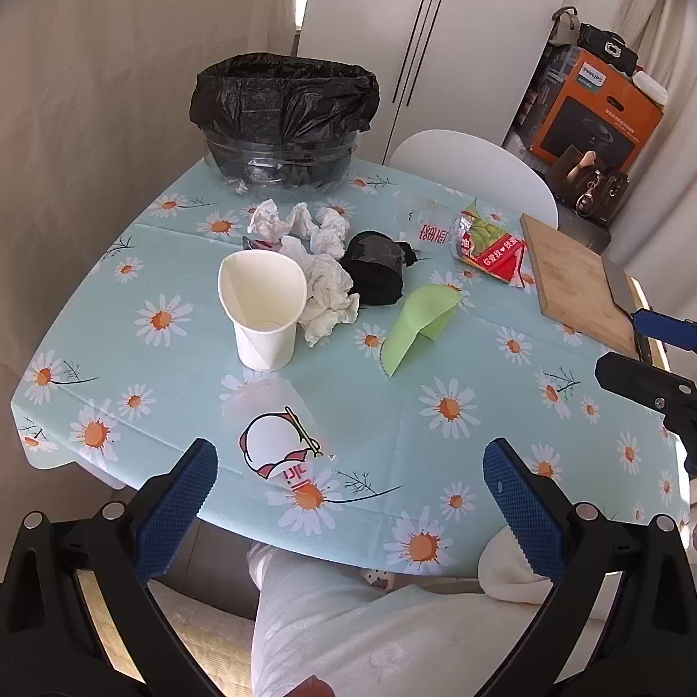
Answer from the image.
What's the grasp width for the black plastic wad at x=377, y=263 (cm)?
Looks like 6.6cm.

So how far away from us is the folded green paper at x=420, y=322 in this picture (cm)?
Roughly 25.4cm.

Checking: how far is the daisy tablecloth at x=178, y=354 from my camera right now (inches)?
Somewhere near 11.2in.

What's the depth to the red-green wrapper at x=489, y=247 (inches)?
16.0in from the camera.

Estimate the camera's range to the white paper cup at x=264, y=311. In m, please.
Approximately 0.274m.

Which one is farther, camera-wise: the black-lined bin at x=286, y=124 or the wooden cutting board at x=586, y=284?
That would be the wooden cutting board.

